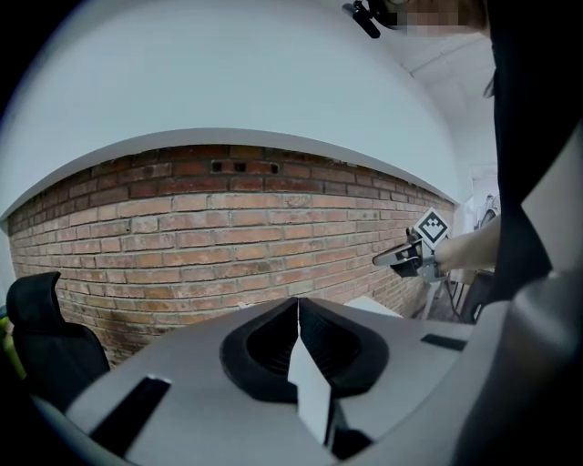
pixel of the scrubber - No scrubber visible.
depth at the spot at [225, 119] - 0.266 m.
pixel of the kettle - Kettle not found.
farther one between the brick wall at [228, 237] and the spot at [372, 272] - The spot at [372, 272].
